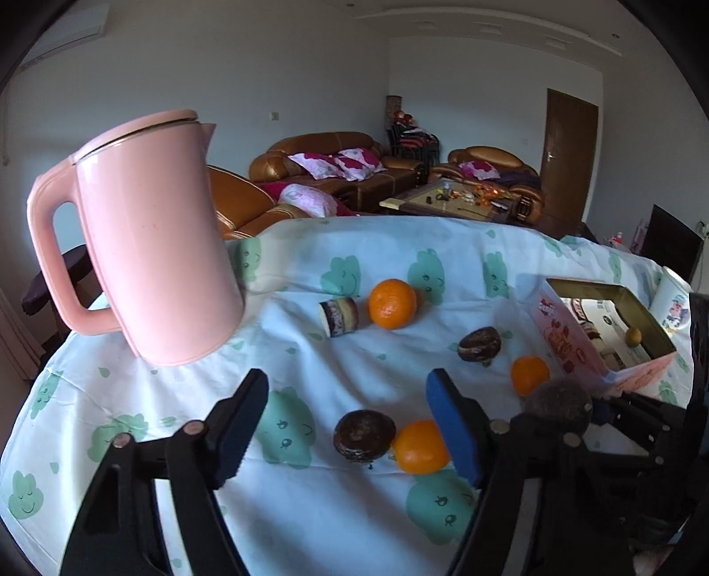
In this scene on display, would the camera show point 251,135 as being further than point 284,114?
No

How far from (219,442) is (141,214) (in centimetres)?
17.3

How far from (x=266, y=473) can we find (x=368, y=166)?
117.33 inches

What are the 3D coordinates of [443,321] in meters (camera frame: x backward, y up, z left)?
(-0.265, -0.019, -0.099)

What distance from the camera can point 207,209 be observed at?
203 mm

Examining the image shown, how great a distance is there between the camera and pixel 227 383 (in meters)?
0.203

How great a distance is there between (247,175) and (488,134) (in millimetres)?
3520

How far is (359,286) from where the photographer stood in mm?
298

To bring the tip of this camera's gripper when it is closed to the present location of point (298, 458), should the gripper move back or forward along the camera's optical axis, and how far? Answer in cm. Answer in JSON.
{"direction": "forward", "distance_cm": 2.0}

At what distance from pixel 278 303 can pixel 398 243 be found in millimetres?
146

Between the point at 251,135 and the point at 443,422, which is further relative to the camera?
the point at 251,135

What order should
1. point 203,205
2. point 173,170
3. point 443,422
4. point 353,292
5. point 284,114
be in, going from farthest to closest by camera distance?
point 284,114 → point 353,292 → point 203,205 → point 173,170 → point 443,422

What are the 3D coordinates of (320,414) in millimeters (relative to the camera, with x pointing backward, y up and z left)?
(-183, -80, 18)

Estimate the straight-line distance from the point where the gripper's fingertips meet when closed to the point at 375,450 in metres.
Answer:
0.057

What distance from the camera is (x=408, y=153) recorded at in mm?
3520

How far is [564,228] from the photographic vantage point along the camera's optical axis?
2935 millimetres

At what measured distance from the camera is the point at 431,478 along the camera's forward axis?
0.141 metres

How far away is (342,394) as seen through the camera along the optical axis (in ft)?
0.637

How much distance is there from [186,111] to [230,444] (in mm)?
226

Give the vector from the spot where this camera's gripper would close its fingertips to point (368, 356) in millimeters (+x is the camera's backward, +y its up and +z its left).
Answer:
(-100, -11, -19)

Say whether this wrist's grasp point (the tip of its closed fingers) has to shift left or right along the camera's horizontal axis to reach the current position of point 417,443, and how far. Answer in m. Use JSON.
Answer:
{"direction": "right", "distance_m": 0.041}

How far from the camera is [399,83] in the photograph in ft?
11.028

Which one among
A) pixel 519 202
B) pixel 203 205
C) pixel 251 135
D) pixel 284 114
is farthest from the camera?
pixel 519 202

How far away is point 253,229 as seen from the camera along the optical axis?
3.029 ft

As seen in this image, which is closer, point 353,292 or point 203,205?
point 203,205

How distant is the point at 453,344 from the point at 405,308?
0.194 feet

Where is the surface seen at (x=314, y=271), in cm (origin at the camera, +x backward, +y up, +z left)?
(-29.5, 3.4, 3.5)
